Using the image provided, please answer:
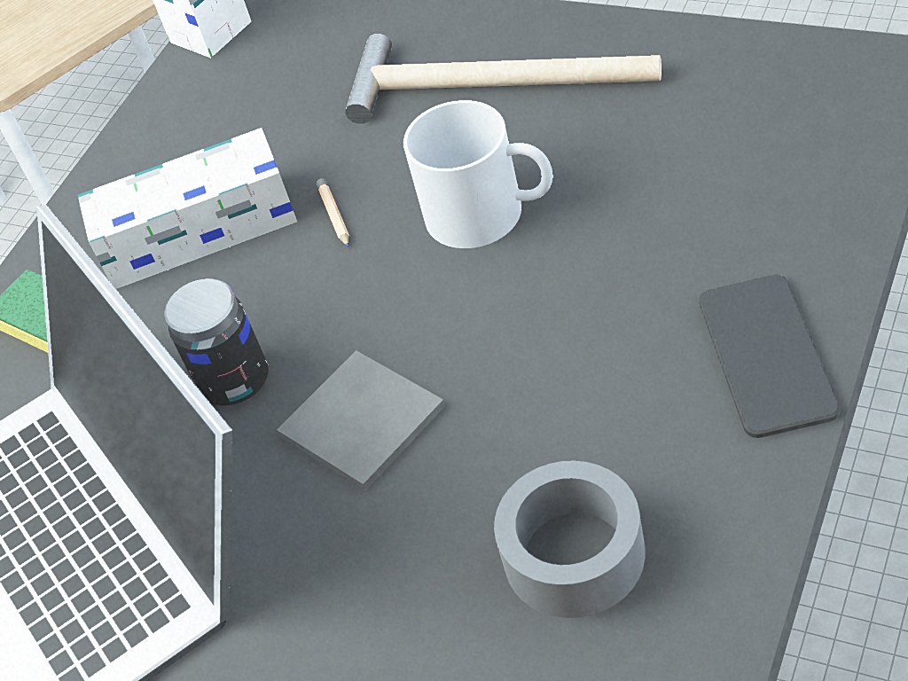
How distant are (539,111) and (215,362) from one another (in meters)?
0.438

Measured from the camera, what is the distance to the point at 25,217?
274.6 centimetres

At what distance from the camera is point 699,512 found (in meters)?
1.131

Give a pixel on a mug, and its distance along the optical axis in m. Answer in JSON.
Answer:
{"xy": [473, 189], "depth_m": 1.304}

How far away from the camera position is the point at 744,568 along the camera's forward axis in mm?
1093

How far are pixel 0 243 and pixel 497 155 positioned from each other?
5.451 feet

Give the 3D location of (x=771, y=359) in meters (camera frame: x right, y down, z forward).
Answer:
(0.258, 0.015, 1.202)

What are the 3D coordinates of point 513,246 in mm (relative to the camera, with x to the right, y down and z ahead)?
(55, -85, 1349)

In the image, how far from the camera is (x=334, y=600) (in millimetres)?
1140

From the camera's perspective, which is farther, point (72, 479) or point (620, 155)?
point (620, 155)

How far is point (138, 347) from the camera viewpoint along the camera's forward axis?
110.2 centimetres

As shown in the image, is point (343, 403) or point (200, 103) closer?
point (343, 403)

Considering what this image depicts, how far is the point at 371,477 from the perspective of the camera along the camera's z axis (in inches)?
47.29

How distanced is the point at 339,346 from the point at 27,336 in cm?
29.9

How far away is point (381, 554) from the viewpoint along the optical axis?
115.9 centimetres

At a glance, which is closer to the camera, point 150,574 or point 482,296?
point 150,574

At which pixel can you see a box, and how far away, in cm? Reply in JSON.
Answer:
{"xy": [185, 208], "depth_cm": 136.8}

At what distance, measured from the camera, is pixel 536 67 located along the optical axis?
146.9 cm

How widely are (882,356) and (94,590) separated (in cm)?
137.8
